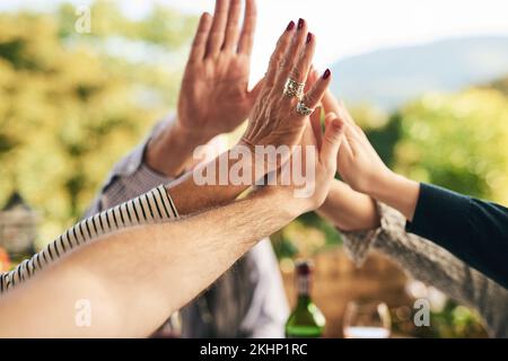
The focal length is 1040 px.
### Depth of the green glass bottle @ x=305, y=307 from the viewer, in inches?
It's roughly 72.6 in from the lens.

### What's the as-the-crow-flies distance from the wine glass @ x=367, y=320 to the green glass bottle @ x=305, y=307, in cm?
Best guess: 16.5 cm.

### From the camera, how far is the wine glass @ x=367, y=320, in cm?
Close to 195.1 cm.

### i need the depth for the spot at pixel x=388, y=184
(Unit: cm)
The depth is 168.9 cm.

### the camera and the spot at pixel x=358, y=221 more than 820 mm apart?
yes

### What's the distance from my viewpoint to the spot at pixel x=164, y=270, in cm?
132.6 cm from the camera.

